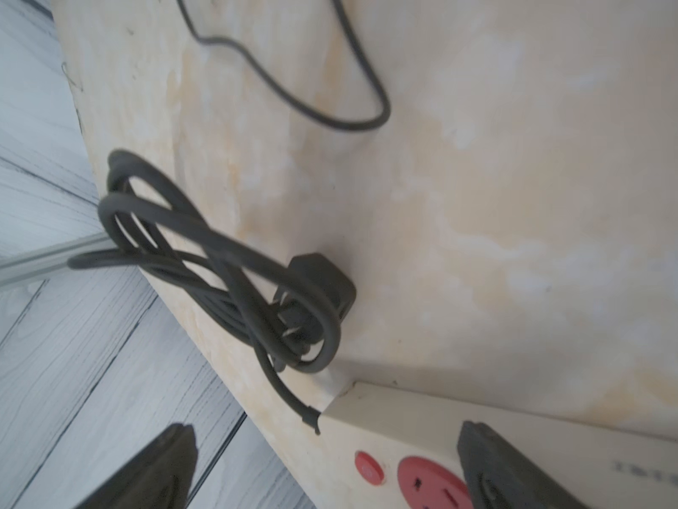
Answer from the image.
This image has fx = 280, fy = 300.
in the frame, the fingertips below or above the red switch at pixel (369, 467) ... above
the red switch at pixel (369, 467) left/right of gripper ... right
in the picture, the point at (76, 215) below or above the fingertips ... above
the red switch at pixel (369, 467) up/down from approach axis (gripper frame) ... down: 4.4 centimetres
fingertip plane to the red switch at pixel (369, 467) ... 1.4 centimetres
